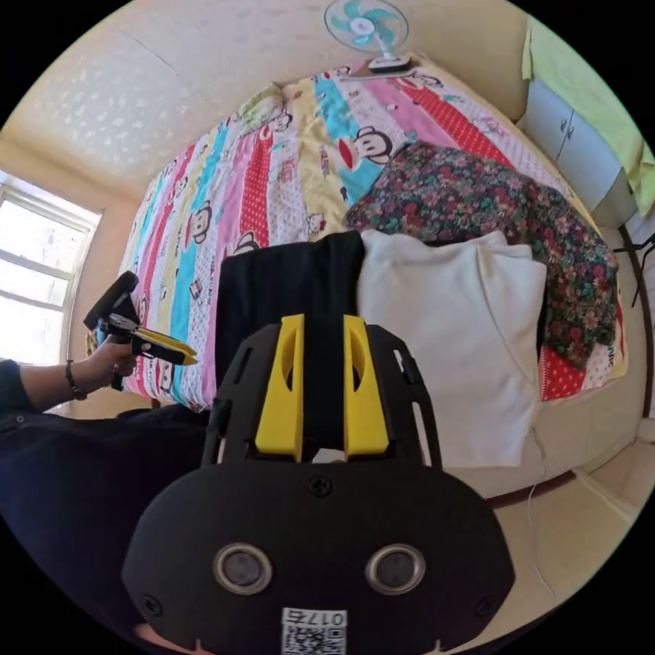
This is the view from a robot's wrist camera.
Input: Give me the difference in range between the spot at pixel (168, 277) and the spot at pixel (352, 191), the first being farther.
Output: 0.187 metres
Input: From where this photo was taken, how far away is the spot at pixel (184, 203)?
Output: 0.748 metres
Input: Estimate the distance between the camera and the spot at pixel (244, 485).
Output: 0.043 metres
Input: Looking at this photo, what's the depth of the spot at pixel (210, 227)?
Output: 0.624 metres
